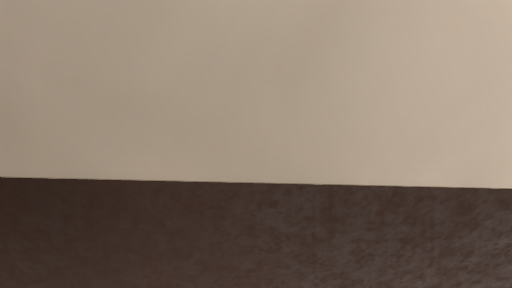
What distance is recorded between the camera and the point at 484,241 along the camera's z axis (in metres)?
0.879

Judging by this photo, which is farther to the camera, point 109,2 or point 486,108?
point 486,108

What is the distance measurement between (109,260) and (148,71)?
0.795 meters

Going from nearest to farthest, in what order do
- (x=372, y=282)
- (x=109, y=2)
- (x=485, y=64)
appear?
(x=109, y=2)
(x=485, y=64)
(x=372, y=282)

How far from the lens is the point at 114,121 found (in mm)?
285

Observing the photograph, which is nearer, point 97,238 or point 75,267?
point 97,238

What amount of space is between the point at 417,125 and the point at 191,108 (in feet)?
0.989

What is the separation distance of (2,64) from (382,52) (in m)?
0.421

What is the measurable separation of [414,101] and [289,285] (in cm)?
86.2

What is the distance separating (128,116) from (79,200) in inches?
22.09

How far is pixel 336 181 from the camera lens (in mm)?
348

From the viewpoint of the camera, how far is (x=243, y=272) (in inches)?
33.74

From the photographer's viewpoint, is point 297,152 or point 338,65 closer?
point 338,65

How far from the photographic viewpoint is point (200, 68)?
0.266 meters

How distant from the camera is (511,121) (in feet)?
1.067

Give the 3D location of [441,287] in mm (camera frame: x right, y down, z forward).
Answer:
(787, 609, 988)

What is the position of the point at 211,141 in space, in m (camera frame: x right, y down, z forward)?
(-0.058, -0.003, 0.306)

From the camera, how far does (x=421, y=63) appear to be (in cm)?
28.1

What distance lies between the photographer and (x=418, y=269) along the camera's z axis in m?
0.924

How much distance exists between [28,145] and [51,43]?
13.6 centimetres

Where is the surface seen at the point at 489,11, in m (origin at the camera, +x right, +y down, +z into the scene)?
(0.262, -0.149, 0.261)

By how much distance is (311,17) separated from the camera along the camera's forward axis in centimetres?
25.1

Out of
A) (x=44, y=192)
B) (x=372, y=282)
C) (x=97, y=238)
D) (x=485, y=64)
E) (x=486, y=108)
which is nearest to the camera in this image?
(x=485, y=64)
